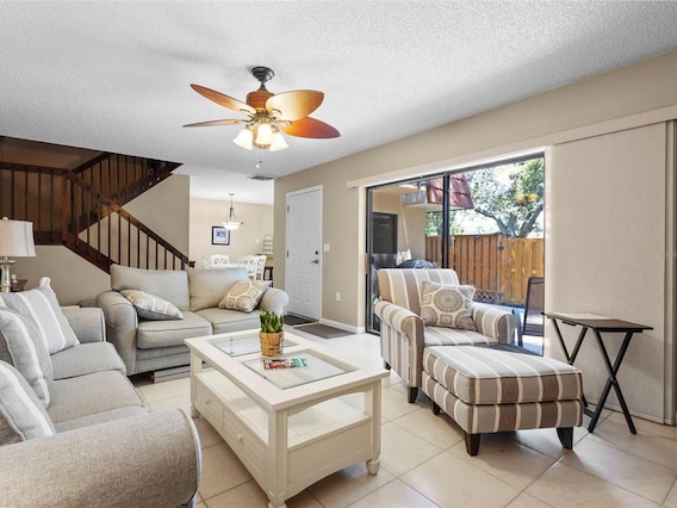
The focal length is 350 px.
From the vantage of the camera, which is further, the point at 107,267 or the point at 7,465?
the point at 107,267

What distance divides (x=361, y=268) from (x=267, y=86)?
247 centimetres

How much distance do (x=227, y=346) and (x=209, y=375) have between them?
0.71 ft

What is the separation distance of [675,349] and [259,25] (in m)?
3.19

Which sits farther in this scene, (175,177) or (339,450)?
(175,177)

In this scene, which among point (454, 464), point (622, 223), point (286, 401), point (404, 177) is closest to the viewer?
point (286, 401)

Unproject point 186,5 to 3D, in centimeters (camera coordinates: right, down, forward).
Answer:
(-80, -130, 180)

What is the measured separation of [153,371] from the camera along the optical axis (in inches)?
108

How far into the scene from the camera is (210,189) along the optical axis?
25.3 feet

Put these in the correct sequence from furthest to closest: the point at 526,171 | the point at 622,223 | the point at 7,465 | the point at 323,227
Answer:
the point at 323,227
the point at 526,171
the point at 622,223
the point at 7,465

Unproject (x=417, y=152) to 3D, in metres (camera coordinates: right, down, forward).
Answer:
(0.84, -1.09, 3.82)

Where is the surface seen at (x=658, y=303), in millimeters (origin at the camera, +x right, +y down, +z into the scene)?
(2024, 315, 2334)

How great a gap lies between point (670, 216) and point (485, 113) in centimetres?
158

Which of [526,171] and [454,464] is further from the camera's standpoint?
[526,171]

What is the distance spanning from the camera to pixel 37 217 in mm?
4965

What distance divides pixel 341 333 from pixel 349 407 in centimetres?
258

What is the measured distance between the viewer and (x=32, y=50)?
217 centimetres

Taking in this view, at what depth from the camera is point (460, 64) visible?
8.00 ft

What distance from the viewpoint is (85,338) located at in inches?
89.4

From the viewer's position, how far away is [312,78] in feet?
8.46

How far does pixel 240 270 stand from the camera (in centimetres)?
385

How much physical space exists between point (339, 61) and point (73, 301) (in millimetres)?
4089

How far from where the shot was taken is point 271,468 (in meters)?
1.40
